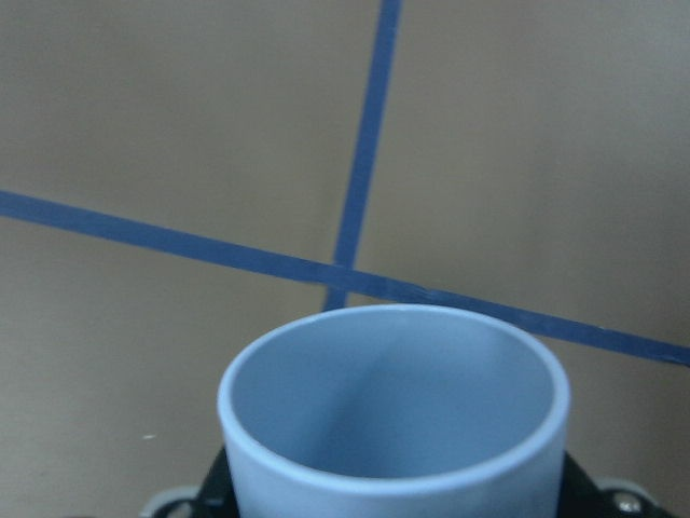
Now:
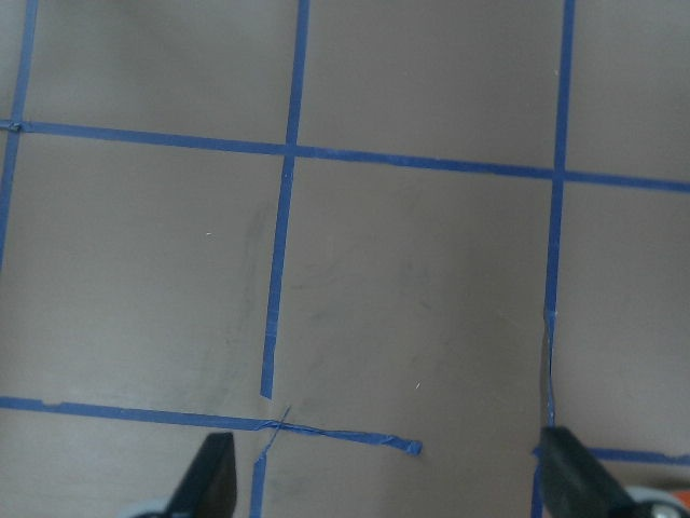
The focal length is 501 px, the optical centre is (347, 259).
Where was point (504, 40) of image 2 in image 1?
out of view
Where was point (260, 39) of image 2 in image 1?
[303, 49]
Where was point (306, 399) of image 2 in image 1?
out of view
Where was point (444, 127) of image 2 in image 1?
[611, 270]
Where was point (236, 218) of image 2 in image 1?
[207, 405]
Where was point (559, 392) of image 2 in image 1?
out of view
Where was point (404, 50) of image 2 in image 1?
[558, 121]
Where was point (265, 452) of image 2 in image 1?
out of view
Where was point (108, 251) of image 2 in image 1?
out of view
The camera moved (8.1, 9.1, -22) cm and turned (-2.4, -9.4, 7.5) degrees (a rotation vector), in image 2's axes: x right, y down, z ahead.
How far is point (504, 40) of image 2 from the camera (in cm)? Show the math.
Match in image 1: out of view, so can't triangulate
Depth by eye: about 44.4 cm
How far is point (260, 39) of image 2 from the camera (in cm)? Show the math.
Match in image 1: (303, 49)
Lens distortion: small
Corrected for the turn = (303, 49) rotated by (2.4, 9.4, -7.5) degrees = (356, 27)
Parallax in x = 356 - 260 = 96 px
Pixels from centre = 356 - 347 = 9 px
Depth = (focal length * move right - pixels from centre * move ahead) / parallax = (501 * 8.1 - 9 * (-22)) / 96 = (4058.1 - (-198)) / 96 = 4256.1 / 96 = 44.3 cm
